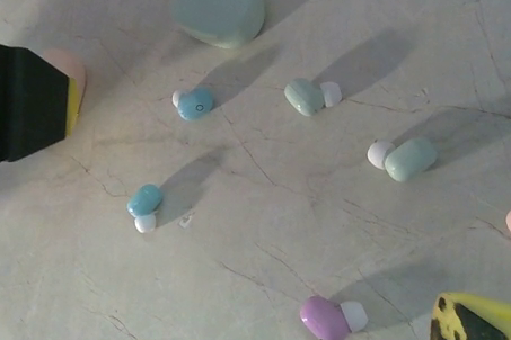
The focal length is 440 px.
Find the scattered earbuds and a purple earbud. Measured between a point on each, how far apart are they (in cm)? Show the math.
Scattered earbuds: at (194, 103), depth ≈ 25.3 cm
Purple earbud: at (326, 319), depth ≈ 18.6 cm
Offset across the image ≈ 11.3 cm
Depth offset = 25.3 − 18.6 = 6.7 cm
Straight-line distance = √(offset across the image² + depth offset²) = √(11.3² + 6.7²) = 13.1 cm
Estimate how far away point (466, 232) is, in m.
0.179
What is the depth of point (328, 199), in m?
0.211
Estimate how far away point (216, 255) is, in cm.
23.3
